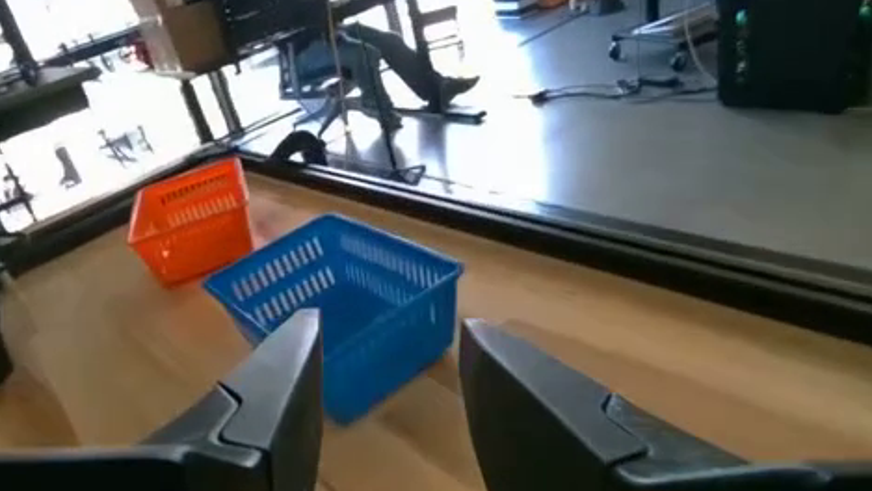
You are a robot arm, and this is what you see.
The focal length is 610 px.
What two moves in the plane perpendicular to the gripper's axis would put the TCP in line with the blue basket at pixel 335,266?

You'd move 2.3 cm left and 12.5 cm down.

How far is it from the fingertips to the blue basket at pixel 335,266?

Distance is 34.6 cm.

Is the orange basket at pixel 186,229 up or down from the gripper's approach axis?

It's down.

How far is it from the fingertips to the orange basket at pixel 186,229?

Distance is 44.5 cm.

